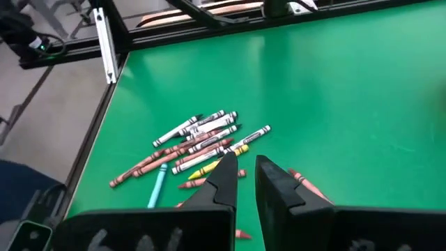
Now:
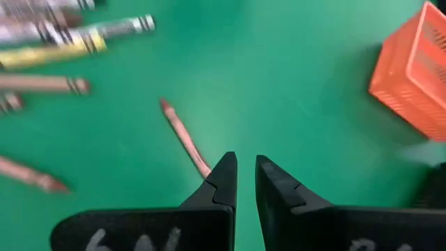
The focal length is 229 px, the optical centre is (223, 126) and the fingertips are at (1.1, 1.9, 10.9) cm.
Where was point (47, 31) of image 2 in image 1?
[219, 150]
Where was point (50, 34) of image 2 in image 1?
[221, 150]
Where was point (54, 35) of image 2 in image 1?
[223, 150]
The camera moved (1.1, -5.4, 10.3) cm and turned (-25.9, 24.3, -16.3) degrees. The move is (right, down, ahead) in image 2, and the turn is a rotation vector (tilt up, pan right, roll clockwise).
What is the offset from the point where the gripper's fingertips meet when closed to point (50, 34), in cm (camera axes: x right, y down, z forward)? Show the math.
In image 1: (221, 150)
Lens distortion: small
With the camera's turn undone = (221, 150) rotated by (25.9, -24.3, 16.3) degrees = (122, 22)
Shift in x = 122 - 50 = 72 px
Pixels from centre = 122 - 223 = -101 px
Depth = (focal length * move right - pixels from centre * move ahead) / shift = (229 * 1.1 - (-101) * 10.3) / 72 = (251.9 - (-1040.3)) / 72 = 1292.2 / 72 = 17.9 cm
Right of the camera ~ -13.7 cm
Down from the camera ~ -7.3 cm
From the fingertips = (right, down, depth) - fingertips = (-13.7, -7.3, 17.9) - (1.1, 1.9, 10.9) = (-14.8, -9.2, 7.0) cm
Would closing now pinch that exact spot? no
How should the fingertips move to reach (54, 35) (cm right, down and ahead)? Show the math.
In image 1: (223, 150)
Lens distortion: small
With the camera's turn undone = (223, 150) rotated by (25.9, -24.3, 16.3) degrees = (124, 23)
Shift in x = 124 - 54 = 70 px
Pixels from centre = 124 - 223 = -99 px
Depth = (focal length * move right - pixels from centre * move ahead) / shift = (229 * 1.1 - (-99) * 10.3) / 70 = (251.9 - (-1019.7)) / 70 = 1271.6 / 70 = 18.2 cm
Right of the camera ~ -13.7 cm
Down from the camera ~ -7.3 cm
From the fingertips = (right, down, depth) - fingertips = (-13.7, -7.3, 18.2) - (1.1, 1.9, 10.9) = (-14.8, -9.2, 7.3) cm
Would closing now pinch that exact spot? no
